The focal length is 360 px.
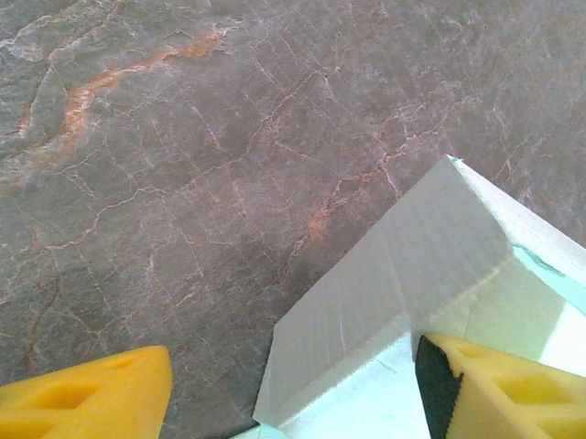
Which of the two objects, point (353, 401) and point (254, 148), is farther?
point (254, 148)

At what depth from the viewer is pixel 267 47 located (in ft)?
0.611

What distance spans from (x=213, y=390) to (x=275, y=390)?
2.7cm

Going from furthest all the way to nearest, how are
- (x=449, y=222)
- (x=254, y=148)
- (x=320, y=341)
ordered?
(x=254, y=148) → (x=320, y=341) → (x=449, y=222)

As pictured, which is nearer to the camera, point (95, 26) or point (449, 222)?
point (449, 222)

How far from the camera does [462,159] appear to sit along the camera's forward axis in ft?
0.837

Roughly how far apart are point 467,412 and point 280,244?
11.1 centimetres

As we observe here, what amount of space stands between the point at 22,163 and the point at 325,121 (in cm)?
13.9

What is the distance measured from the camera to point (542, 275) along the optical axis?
0.078 metres

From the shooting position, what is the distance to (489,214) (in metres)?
0.088

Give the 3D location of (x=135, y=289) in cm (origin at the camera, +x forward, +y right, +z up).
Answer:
(13.5, -5.8, -2.6)

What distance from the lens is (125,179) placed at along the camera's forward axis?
0.140 meters

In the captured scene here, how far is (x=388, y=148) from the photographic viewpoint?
218 mm

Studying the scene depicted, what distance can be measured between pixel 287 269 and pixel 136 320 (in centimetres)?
6.8

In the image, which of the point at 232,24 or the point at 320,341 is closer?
the point at 320,341

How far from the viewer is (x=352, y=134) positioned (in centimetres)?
20.5

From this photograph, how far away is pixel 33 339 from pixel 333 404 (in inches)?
3.93

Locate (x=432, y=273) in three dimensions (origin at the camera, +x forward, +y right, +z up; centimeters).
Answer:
(9.3, 3.7, -1.4)

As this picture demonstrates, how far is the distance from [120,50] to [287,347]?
139 mm

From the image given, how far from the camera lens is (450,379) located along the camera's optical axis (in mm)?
75

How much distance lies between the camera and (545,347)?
85mm

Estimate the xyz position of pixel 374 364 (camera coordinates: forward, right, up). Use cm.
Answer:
(10.1, 2.4, -4.0)

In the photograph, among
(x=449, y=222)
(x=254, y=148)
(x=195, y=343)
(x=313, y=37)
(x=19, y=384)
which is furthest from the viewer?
(x=313, y=37)
